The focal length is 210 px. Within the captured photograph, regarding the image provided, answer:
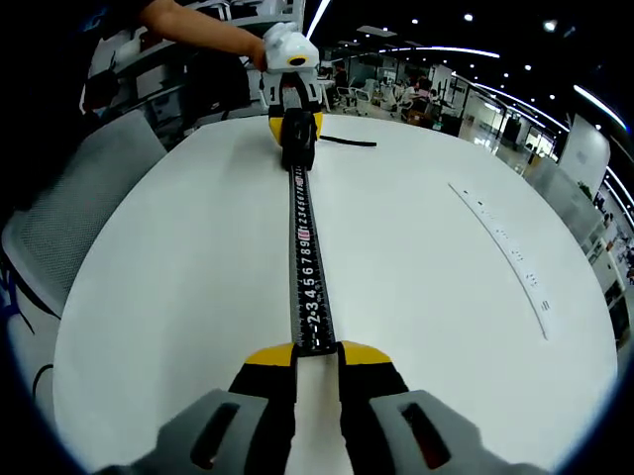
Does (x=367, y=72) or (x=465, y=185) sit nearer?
(x=465, y=185)

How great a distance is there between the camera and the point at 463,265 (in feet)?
0.617

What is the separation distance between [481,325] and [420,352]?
0.247 feet

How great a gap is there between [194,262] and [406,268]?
198 mm

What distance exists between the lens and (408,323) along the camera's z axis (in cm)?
14.5

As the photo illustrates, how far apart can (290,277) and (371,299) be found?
2.64 inches

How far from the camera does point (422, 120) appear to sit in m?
3.464

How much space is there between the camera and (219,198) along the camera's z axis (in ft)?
0.784

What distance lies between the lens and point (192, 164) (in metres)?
0.311

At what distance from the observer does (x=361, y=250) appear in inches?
7.62

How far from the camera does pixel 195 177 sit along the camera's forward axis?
0.276m

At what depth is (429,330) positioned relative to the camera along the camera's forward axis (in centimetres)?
14.1

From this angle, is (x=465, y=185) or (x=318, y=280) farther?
(x=465, y=185)

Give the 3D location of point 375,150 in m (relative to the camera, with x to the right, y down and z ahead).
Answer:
(0.108, -0.186, 0.375)

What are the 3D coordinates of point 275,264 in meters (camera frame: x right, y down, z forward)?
(-0.039, 0.017, 0.177)

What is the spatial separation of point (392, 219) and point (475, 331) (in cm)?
15.1

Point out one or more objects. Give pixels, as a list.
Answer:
- grey mesh chair (69, 228)
